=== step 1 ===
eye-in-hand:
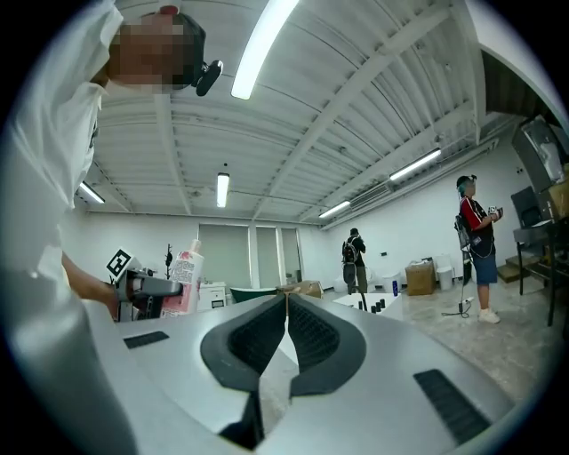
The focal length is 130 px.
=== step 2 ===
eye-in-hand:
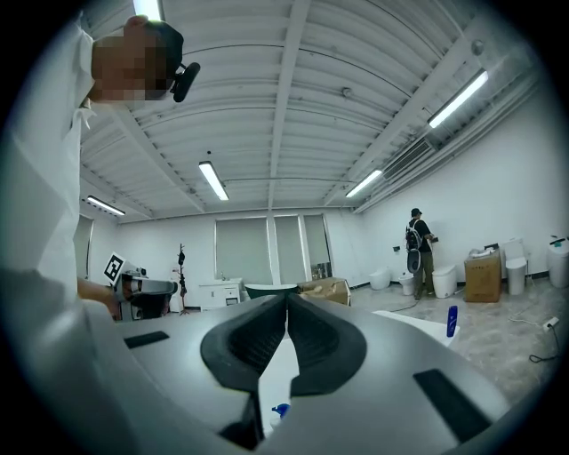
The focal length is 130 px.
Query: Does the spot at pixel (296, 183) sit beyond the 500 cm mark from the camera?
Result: no
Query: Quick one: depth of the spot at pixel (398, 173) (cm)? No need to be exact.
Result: I'd say 240 cm.
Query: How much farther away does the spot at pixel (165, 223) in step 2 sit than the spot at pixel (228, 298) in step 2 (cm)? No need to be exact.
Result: Close to 60 cm.
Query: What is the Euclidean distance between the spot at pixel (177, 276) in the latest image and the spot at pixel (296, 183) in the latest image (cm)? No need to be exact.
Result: Roughly 406 cm.
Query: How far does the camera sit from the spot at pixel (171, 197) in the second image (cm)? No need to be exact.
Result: Roughly 283 cm.
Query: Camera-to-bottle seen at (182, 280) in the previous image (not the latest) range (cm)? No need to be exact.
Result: Roughly 21 cm.
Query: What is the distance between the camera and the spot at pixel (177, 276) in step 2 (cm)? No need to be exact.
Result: About 300 cm from the camera.
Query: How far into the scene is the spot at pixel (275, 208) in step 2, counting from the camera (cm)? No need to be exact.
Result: Close to 396 cm.
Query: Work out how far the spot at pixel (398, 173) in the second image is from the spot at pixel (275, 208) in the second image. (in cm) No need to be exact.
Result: It comes to 334 cm.
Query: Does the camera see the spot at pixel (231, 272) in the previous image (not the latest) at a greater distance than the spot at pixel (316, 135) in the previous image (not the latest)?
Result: yes
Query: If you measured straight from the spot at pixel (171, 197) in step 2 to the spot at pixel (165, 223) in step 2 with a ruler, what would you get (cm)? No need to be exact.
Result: It comes to 126 cm.
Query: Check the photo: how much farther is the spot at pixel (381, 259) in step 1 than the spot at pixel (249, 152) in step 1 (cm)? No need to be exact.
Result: About 160 cm.
